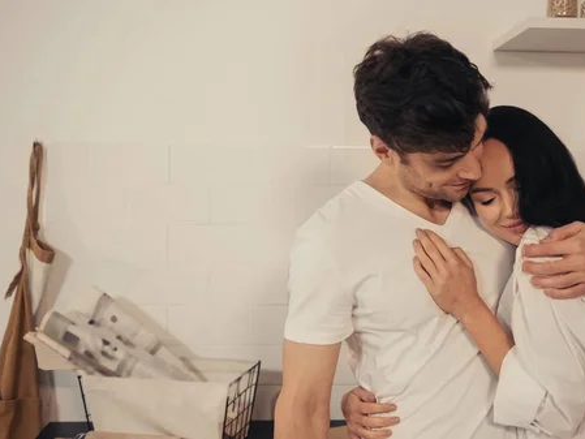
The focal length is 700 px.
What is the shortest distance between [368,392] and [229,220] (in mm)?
545

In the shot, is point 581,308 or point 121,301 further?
point 121,301

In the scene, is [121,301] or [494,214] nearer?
[494,214]

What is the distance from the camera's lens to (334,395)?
1496 mm

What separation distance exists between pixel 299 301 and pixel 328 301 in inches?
1.8

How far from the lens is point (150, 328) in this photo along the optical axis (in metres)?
1.51

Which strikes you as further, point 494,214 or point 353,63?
point 353,63

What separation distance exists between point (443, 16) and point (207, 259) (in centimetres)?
72

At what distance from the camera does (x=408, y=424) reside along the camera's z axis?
103 centimetres

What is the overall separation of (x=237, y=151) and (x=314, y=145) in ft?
0.54

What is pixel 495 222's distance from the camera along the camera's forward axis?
1044 mm

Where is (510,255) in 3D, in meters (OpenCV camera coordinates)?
(0.35, 0.06, 1.10)

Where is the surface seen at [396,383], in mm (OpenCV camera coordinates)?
(157, 247, 1040)

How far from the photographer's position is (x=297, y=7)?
4.82 feet

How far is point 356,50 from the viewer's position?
1.47 meters

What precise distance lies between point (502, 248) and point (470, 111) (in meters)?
0.28

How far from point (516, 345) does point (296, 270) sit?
33cm

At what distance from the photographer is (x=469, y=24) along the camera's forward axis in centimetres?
146

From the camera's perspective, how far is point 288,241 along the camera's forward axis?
1.49 metres

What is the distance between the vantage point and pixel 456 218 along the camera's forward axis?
1098 mm

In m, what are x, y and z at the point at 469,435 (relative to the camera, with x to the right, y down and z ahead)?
(0.26, 0.32, 1.01)
